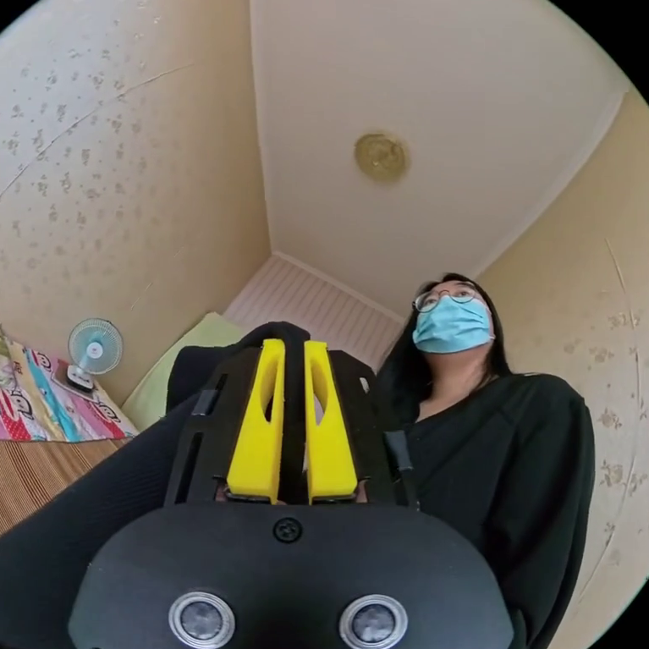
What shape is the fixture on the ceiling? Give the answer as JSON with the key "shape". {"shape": "round"}
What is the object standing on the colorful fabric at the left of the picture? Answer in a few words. A small fan
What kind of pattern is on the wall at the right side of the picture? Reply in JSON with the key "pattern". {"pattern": "floral"}
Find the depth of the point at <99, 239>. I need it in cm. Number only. 105.8
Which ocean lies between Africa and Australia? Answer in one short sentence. The Indian Ocean lies between Africa and Australia.
